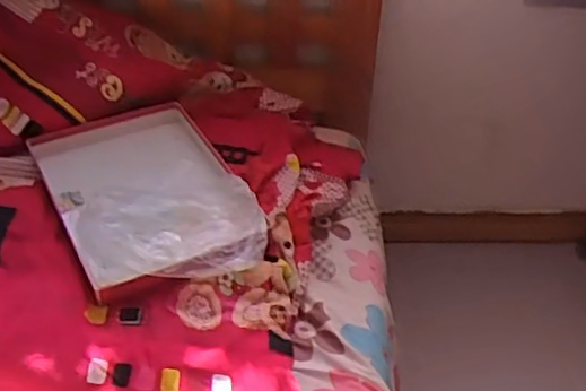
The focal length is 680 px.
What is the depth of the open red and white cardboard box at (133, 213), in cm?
93.2
